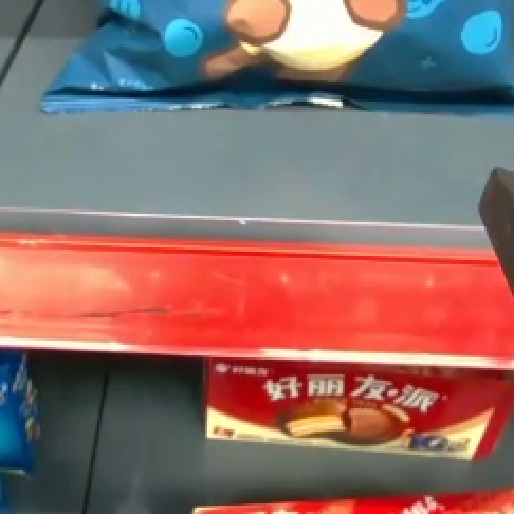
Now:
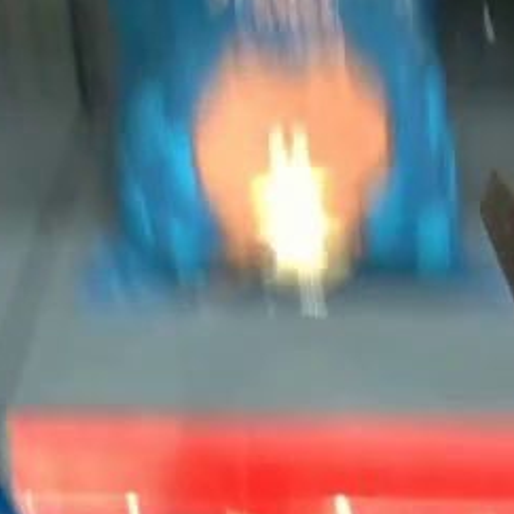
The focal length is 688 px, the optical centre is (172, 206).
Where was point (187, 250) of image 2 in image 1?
[181, 51]
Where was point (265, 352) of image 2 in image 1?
[269, 180]
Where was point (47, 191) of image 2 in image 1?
[20, 15]
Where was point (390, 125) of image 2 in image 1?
out of view
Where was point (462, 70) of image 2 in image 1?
out of view
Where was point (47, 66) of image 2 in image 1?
out of view
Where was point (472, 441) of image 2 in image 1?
out of view
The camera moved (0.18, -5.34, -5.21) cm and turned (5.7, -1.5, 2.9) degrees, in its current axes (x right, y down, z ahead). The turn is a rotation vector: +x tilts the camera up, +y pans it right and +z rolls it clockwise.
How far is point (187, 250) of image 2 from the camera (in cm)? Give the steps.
In image 1: (181, 51)
Lens distortion: small
Corrected for the turn = (181, 51) rotated by (-5.7, 1.5, -2.9) degrees = (193, 121)
Disparity in y = 121 − 250 = -129 px
Pixels from centre = 121 − 206 = -85 px
Depth = (focal length × move down − pixels from centre × move ahead) / disparity = (688 × (-5.34) − (-85) × (-5.21)) / (-129) = (-3673.92 − 442.85) / (-129) = -4116.77 / (-129) = 31.9 cm
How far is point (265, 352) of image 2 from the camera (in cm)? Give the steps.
In image 1: (269, 180)
Lens distortion: small
Corrected for the turn = (269, 180) rotated by (-5.7, 1.5, -2.9) degrees = (288, 243)
Disparity in y = 243 − 352 = -109 px
Pixels from centre = 243 − 206 = 37 px
Depth = (focal length × move down − pixels from centre × move ahead) / disparity = (688 × (-5.34) − 37 × (-5.21)) / (-109) = (-3673.92 − (-192.77)) / (-109) = -3481.15 / (-109) = 31.9 cm
